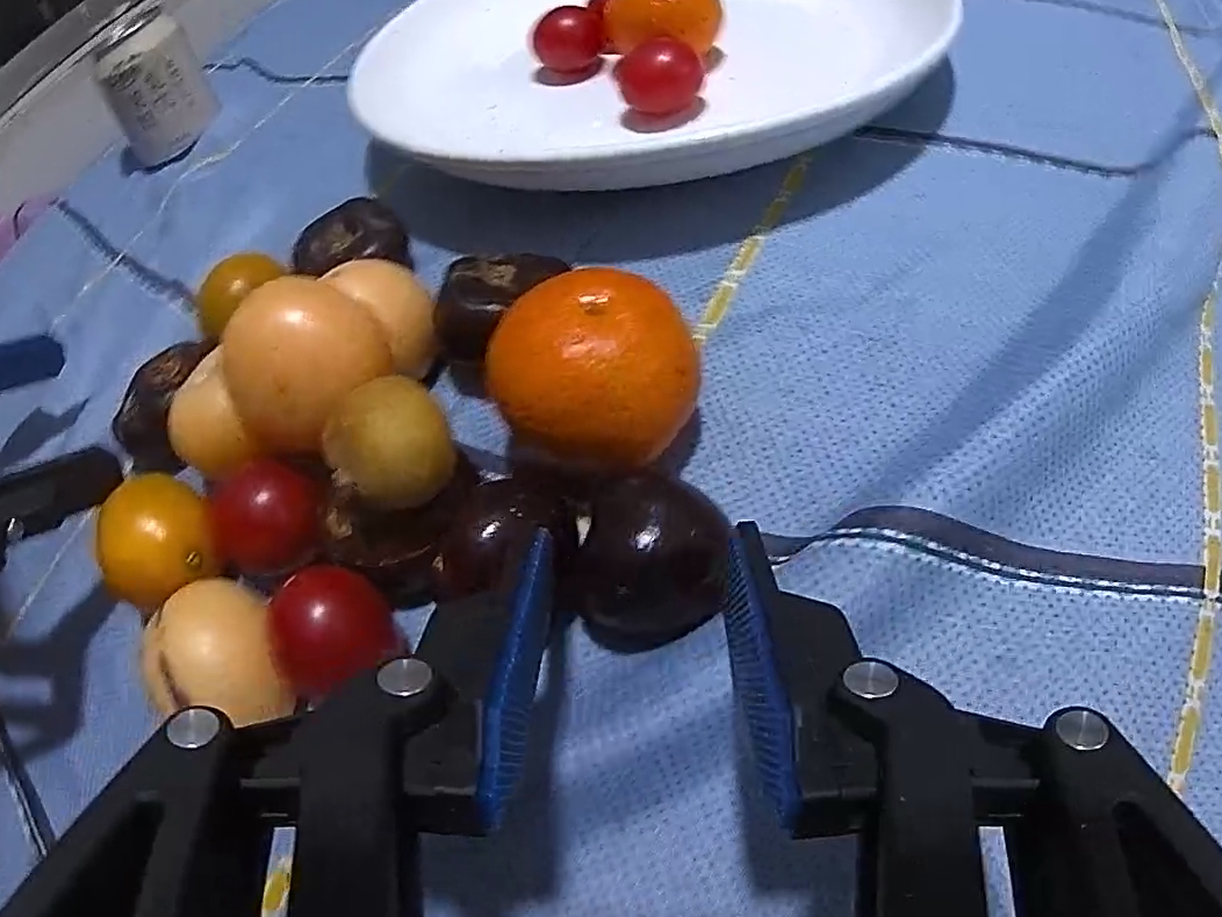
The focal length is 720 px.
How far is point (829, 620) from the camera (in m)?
0.09
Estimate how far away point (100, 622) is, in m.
0.16
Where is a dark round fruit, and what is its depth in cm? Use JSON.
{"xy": [651, 557], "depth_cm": 12.5}
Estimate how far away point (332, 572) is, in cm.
13.3
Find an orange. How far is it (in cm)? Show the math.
Pixel: (596, 365)
Edge pixels: (488, 342), (699, 389)
Span in the image = sqrt((699 - 488)^2 + (389 - 342)^2) = 216 px
True span ≈ 4.6 cm
Distance = focal length * true span / span in the image = 720 * 4.6 / 216 = 15.3 cm
